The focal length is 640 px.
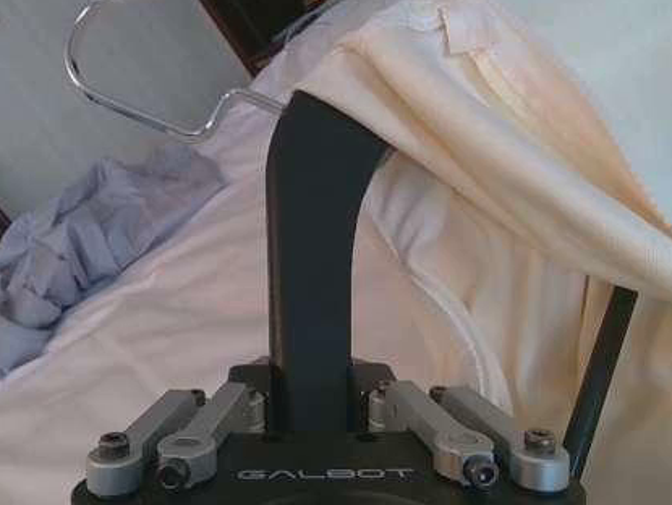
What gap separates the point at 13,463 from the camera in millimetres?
467

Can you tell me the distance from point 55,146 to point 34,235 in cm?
230.1

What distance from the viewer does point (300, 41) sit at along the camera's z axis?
4.453 feet

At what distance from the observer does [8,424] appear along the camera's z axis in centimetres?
55.4

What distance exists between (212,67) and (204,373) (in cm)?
317.7

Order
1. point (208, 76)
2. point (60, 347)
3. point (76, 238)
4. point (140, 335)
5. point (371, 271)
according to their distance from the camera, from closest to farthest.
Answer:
point (371, 271) → point (140, 335) → point (60, 347) → point (76, 238) → point (208, 76)

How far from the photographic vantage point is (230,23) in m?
3.28

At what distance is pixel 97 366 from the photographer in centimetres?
55.0

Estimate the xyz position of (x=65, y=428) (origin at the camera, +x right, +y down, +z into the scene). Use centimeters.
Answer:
(-20.4, 13.3, 46.9)

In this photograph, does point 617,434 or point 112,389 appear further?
point 112,389

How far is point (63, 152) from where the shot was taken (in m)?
2.97

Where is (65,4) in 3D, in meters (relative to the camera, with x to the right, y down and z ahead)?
(-1.308, -1.206, 2.942)

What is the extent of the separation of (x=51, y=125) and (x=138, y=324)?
273.0 centimetres

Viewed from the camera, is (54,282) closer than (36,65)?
Yes

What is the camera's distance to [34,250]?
0.80 meters

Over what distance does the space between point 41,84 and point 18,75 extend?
10.8cm

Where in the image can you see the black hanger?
(310,182)

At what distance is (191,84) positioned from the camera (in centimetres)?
330.3
